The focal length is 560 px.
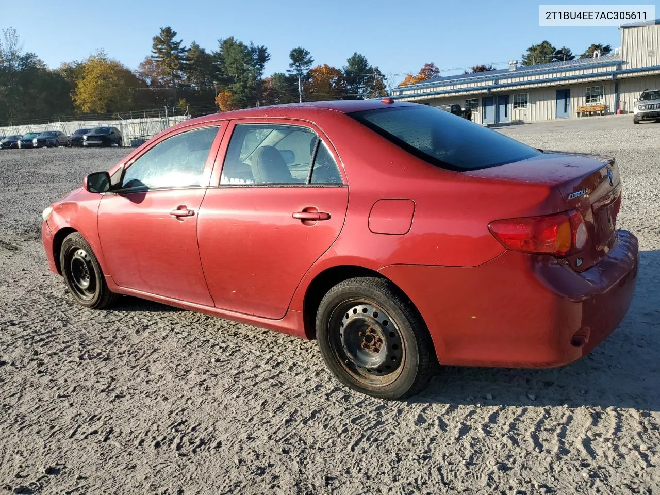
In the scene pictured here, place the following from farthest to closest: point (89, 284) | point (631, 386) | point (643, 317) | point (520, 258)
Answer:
1. point (89, 284)
2. point (643, 317)
3. point (631, 386)
4. point (520, 258)

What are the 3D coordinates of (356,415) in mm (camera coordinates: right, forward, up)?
(141, 2951, -890)

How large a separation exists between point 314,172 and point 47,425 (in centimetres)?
202

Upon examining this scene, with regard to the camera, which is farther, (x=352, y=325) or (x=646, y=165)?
(x=646, y=165)

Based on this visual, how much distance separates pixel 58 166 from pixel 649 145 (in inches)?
763

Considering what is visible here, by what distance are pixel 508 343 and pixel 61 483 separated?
7.09 ft

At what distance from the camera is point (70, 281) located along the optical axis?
16.4 ft

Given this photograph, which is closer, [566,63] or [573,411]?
[573,411]

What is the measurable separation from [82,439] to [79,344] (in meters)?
1.39

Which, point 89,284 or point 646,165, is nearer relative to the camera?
point 89,284

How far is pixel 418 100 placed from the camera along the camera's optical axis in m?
50.9

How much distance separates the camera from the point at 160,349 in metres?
3.93

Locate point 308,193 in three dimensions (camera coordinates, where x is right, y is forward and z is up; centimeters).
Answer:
(-13, 321, 31)

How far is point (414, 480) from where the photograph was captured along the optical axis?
240 cm

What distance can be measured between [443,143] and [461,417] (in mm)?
1521

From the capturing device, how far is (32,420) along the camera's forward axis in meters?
3.08

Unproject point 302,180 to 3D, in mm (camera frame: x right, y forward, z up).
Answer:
(-160, 3293, 398)

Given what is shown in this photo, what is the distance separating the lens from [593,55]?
186 feet

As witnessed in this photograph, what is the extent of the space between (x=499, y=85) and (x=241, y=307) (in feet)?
161

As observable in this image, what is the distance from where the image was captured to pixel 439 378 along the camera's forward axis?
3273 millimetres

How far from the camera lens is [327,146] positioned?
3.22 m

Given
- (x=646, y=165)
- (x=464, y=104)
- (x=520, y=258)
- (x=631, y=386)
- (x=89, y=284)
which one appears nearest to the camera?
(x=520, y=258)

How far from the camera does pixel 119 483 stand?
2488 millimetres
